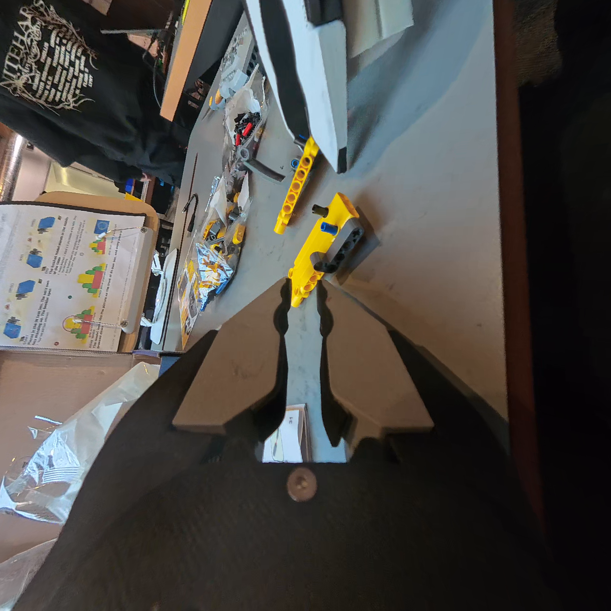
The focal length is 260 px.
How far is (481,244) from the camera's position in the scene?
9.4 centimetres

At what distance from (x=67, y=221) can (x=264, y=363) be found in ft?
2.15

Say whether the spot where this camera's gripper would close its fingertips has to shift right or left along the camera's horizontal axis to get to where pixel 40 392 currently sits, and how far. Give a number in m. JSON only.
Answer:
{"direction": "left", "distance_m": 0.410}

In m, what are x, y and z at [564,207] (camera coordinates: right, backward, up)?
(0.082, -0.081, 0.031)

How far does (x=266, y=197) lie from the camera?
255 mm

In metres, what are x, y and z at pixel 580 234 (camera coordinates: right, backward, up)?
(0.083, -0.077, 0.021)

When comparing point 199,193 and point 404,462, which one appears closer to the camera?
point 404,462

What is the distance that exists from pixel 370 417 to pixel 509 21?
0.532ft

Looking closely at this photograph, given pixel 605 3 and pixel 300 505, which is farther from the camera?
pixel 605 3

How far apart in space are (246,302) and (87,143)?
3.976 ft

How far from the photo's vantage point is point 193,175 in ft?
2.02

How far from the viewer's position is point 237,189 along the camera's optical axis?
0.31m

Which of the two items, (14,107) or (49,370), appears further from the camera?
(14,107)

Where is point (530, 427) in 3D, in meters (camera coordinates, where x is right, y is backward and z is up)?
(0.068, -0.078, -0.037)

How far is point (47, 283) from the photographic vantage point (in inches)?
18.84

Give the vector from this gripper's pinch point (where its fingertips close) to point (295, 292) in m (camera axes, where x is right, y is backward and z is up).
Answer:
(-0.007, -0.018, -0.006)

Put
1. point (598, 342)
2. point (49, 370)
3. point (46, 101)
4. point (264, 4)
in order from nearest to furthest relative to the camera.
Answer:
point (598, 342) → point (264, 4) → point (49, 370) → point (46, 101)

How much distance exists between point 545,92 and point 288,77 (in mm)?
134

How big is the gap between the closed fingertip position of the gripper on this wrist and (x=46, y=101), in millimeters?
1105

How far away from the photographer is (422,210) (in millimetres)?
116

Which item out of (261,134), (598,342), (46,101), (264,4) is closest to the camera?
(598,342)

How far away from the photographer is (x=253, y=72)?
27.0 centimetres

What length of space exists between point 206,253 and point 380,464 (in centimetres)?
26.0

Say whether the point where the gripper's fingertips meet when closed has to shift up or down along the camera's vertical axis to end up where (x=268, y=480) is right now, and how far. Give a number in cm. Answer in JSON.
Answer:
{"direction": "down", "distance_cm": 4.9}

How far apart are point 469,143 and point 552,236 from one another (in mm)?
50

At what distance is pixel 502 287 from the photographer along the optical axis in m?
0.09

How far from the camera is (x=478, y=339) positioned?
9.0cm
